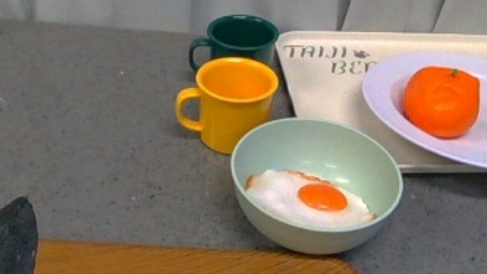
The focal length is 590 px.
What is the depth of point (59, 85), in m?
0.649
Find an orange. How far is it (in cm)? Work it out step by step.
Pixel: (443, 95)
Edges: (404, 102), (478, 102)
Span in pixels = 478 − 404 = 74 px
Actual span ≈ 7.1 cm
Distance = focal length × actual span / span in pixels = 590 × 7.1 / 74 = 56.6 cm
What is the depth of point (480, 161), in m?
0.526
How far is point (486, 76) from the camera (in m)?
0.667
